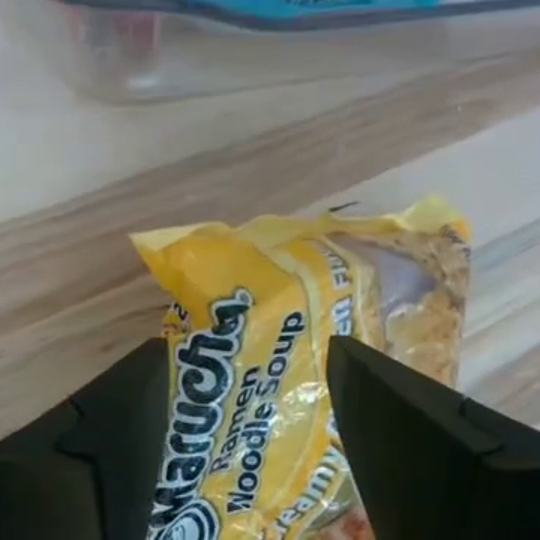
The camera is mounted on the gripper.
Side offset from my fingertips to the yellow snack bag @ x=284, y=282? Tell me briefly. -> Best guess: 9 mm right.
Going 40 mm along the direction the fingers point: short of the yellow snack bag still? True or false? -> false
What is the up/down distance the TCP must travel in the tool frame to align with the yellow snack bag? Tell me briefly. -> Shift 10 mm up to line up.
